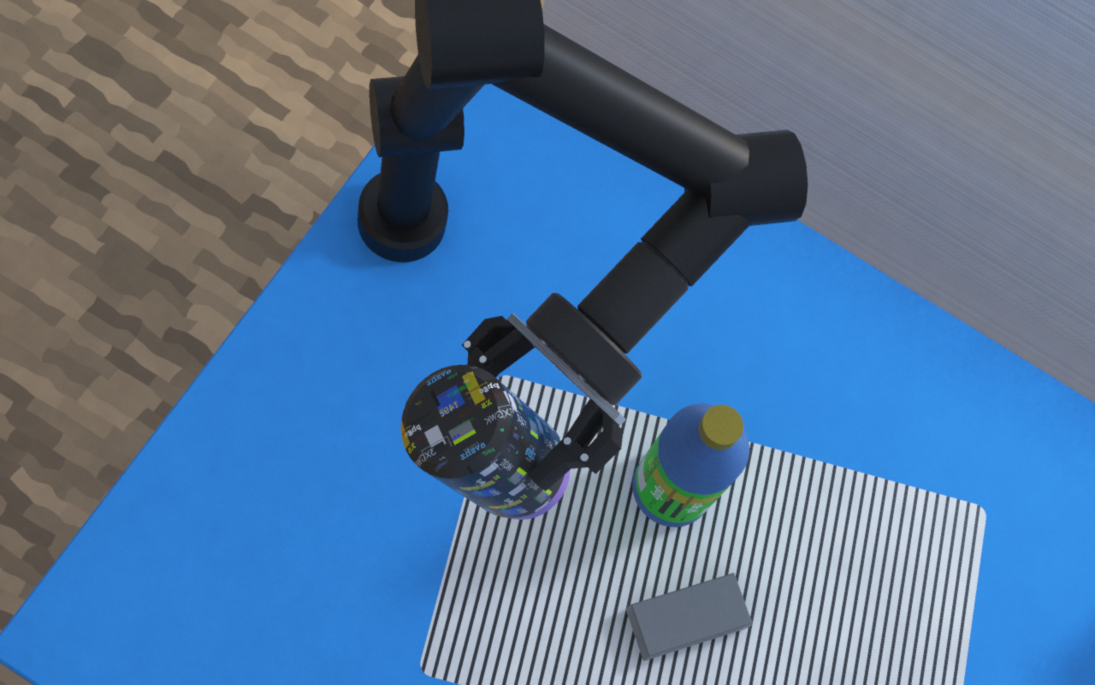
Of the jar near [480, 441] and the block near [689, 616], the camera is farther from the block.
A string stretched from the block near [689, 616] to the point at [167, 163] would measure 1.38 m.
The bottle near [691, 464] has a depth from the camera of 1.17 m.
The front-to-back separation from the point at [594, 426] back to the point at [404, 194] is 0.28 m.
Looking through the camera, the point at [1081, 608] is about 1.31 m away.
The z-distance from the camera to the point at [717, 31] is 1.61 m.
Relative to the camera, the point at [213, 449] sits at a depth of 1.26 m.
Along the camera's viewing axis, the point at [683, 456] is 1.17 m out.
